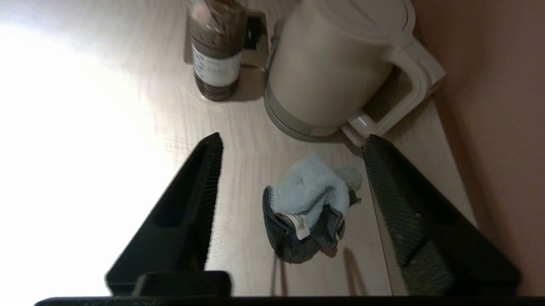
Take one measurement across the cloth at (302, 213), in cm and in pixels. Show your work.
Real size ~ 12.9 cm
Endpoints: (281, 259), (327, 164)
Size in pixels = sqrt((327 - 281)**2 + (259 - 164)**2) = 106 px
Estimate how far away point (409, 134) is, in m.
0.309
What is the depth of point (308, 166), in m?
0.315
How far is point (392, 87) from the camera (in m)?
0.313
